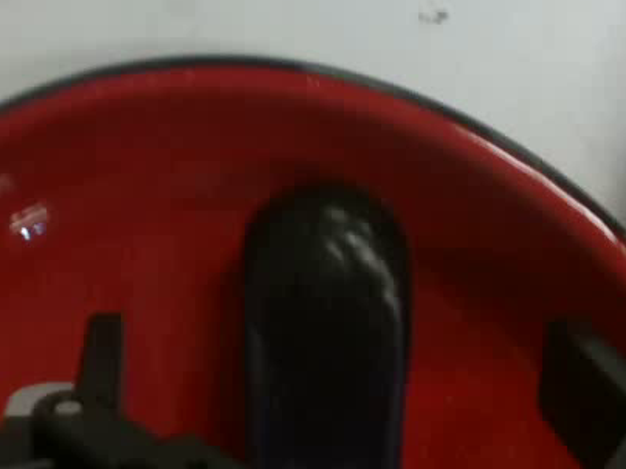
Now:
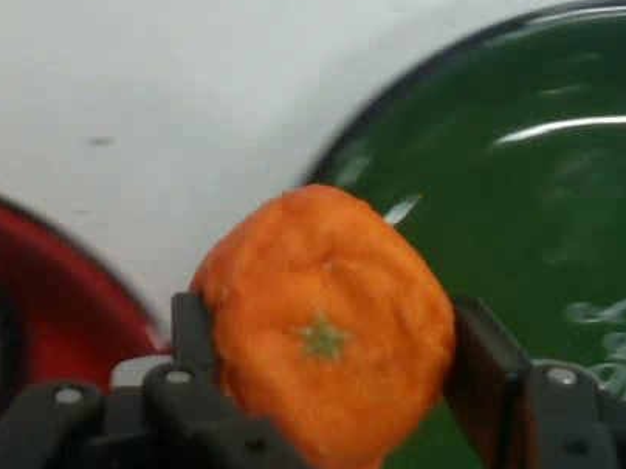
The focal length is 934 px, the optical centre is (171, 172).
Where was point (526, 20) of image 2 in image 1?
out of view
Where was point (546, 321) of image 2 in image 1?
out of view
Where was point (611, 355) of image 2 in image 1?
out of view
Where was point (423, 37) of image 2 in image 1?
out of view
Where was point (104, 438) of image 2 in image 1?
moved
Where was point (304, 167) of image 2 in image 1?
out of view
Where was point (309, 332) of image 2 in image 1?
out of view
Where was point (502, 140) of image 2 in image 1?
out of view
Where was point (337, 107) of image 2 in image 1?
out of view
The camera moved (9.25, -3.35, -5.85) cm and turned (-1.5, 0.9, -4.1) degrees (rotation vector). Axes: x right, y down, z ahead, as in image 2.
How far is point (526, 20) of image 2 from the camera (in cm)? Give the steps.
In image 1: out of view, so can't triangulate
Depth by eye ≈ 27.6 cm
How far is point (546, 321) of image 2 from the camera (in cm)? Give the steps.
In image 1: out of view, so can't triangulate
Depth by eye ≈ 28.3 cm
